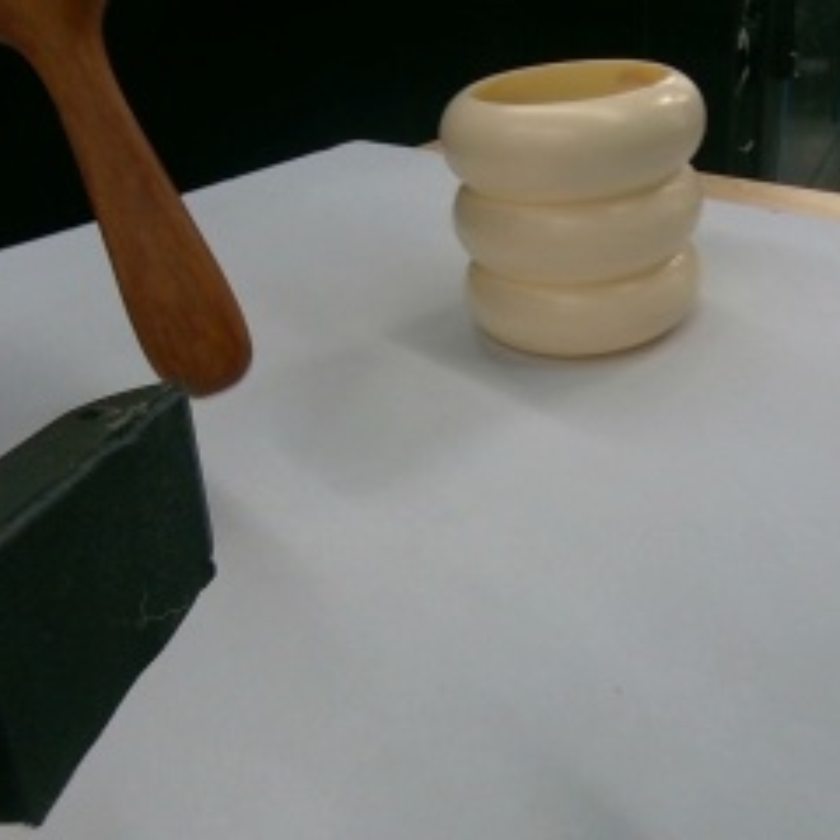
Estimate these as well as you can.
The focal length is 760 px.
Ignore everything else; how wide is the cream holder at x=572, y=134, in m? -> Close to 0.095 m.
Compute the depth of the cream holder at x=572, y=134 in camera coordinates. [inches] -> Estimated at 10.3 in.
